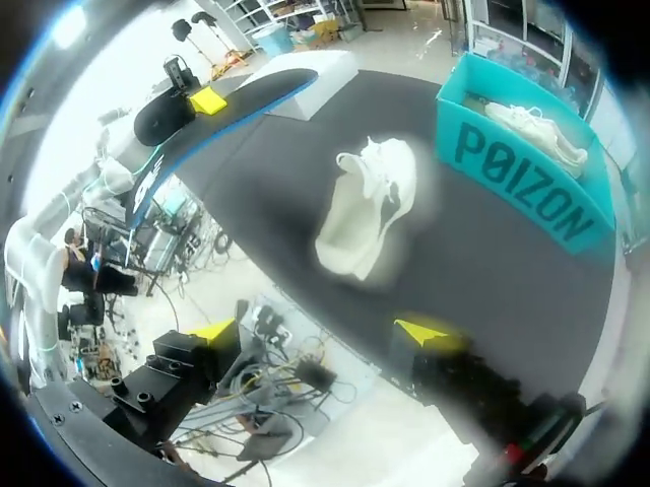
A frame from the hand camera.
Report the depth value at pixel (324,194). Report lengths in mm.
Around 445 millimeters
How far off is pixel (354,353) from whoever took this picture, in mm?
Around 931 millimeters
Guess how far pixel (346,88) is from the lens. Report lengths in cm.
Around 53.4 centimeters
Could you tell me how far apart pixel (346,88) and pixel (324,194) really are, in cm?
Around 40.0 centimeters
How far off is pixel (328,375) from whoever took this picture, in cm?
Around 91.9 centimeters
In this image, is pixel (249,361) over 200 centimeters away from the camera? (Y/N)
N
